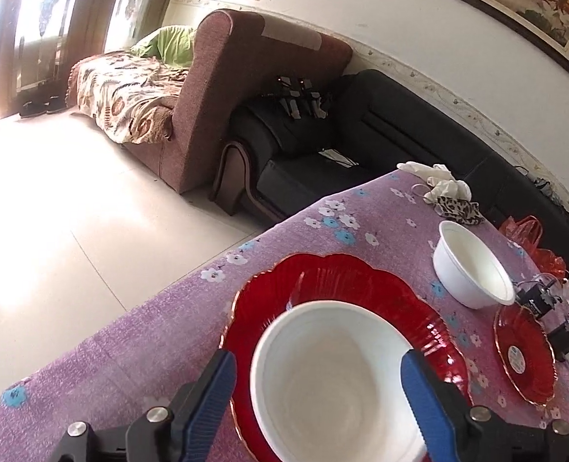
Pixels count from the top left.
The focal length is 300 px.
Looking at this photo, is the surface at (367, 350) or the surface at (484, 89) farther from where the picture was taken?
the surface at (484, 89)
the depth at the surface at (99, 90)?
149 cm
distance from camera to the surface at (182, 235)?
130 cm
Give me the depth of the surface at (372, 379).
19 cm
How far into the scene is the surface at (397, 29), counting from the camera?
141 cm
